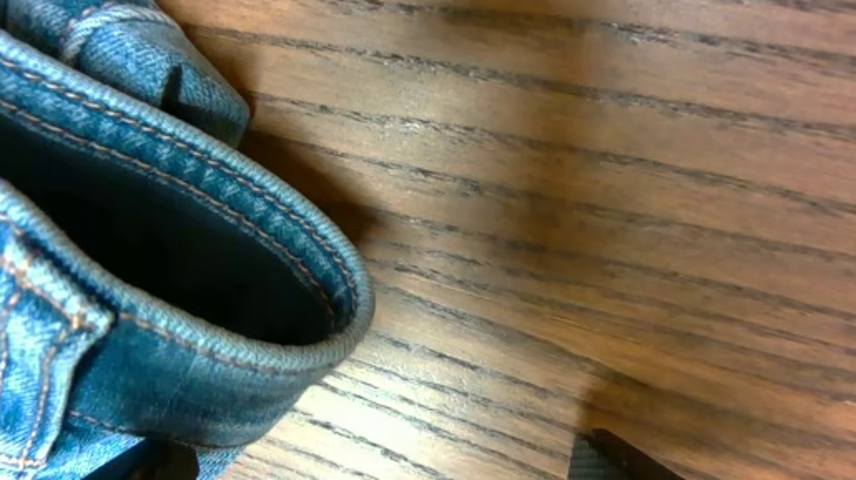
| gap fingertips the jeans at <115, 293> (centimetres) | 5.2 |
